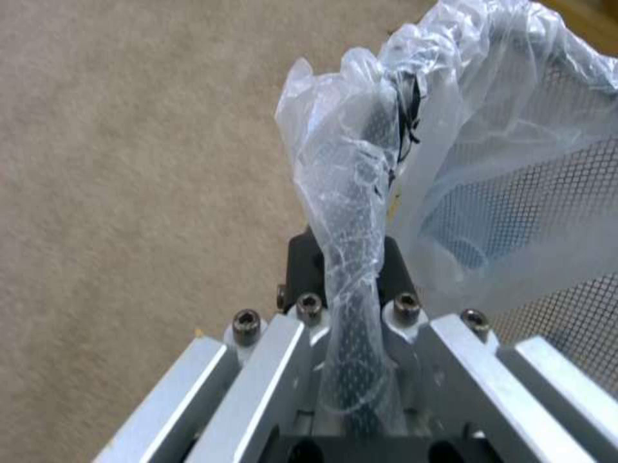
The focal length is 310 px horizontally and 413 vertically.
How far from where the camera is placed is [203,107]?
58.1 centimetres

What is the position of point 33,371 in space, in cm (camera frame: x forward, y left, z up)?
(34.4, 31.2, -11.6)

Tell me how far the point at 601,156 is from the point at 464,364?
5.93 inches

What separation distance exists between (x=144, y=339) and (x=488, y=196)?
391 mm

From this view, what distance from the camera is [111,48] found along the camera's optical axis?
579 millimetres

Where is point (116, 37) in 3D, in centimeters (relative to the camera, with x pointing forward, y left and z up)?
(59.4, 37.5, 28.3)

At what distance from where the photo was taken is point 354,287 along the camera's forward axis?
98 millimetres

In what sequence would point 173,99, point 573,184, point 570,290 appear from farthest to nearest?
point 173,99, point 570,290, point 573,184

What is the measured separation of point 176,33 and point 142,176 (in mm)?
295

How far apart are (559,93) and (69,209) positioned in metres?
0.537

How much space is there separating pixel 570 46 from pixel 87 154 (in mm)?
568

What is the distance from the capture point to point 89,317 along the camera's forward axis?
38.2 centimetres

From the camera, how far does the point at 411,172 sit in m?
0.139

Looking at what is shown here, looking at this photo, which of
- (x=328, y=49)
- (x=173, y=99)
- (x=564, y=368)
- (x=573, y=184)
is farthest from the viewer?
(x=328, y=49)

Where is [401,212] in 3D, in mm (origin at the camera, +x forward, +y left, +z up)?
(158, -45, 8)

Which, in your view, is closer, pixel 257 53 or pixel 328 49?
pixel 257 53

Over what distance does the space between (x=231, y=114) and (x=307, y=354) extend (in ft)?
1.838

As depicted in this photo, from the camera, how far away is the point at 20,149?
0.448 m

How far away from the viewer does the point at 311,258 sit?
121mm

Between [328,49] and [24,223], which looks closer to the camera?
[24,223]

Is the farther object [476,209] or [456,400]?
[476,209]

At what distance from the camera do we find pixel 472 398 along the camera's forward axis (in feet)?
0.236

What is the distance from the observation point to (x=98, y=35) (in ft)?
1.915
